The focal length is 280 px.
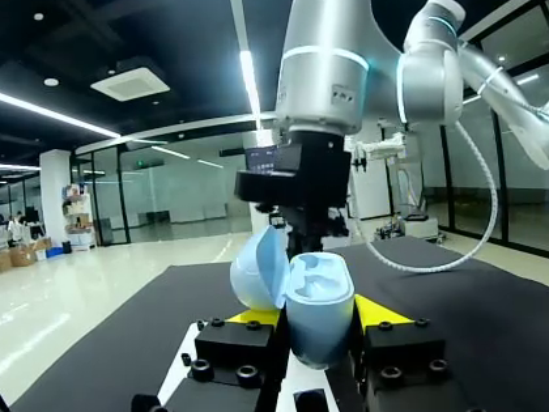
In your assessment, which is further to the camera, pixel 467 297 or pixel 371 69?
pixel 467 297

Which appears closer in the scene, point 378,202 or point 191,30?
point 191,30

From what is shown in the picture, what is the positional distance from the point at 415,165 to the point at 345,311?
3.300 m

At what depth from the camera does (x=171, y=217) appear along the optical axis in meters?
5.008

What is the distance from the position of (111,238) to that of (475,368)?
6118mm

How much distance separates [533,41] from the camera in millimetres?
1289

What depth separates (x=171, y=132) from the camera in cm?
510.1

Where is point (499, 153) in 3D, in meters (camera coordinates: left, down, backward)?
(-2.236, -0.521, -2.046)

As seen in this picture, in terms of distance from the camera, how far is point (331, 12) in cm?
22.8

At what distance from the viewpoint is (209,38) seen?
289.7cm

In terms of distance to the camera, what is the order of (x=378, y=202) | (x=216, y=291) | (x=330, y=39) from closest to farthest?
(x=330, y=39)
(x=216, y=291)
(x=378, y=202)

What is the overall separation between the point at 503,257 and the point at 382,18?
9.623 ft

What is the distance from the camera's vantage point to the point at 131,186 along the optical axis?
16.680ft

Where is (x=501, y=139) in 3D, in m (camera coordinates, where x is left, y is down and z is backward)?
(-2.244, -0.670, -2.012)

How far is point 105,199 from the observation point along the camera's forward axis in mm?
5096

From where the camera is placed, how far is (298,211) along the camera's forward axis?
0.904ft

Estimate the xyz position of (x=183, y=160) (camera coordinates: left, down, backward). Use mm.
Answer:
(1770, -847, -5059)

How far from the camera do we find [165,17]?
2.322 meters

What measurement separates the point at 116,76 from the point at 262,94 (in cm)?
267.6

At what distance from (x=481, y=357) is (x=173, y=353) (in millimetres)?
332

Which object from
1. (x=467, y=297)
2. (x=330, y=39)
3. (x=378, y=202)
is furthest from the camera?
(x=378, y=202)

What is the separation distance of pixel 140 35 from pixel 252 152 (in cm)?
254.0
